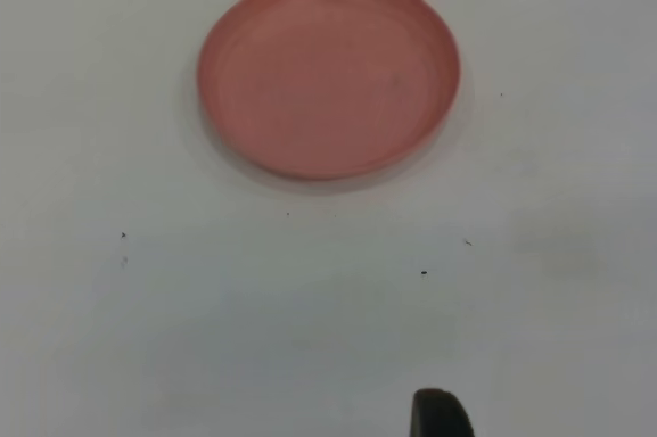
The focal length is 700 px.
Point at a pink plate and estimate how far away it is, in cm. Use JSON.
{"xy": [319, 88], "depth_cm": 54.1}
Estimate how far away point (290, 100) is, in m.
0.536
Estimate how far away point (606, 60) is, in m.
0.544
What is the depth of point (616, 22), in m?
0.563
